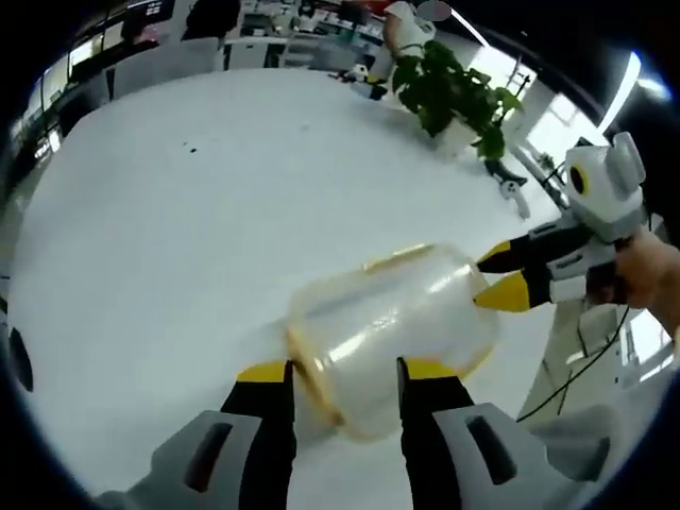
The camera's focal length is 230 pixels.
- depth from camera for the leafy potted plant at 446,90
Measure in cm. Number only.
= 36.3
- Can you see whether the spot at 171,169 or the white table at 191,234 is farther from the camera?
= spot at 171,169
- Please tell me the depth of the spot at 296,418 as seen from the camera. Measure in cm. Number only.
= 14.6
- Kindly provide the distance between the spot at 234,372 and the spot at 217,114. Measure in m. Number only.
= 0.463
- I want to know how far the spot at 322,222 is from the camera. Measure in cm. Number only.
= 26.4
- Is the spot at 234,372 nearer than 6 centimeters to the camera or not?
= No
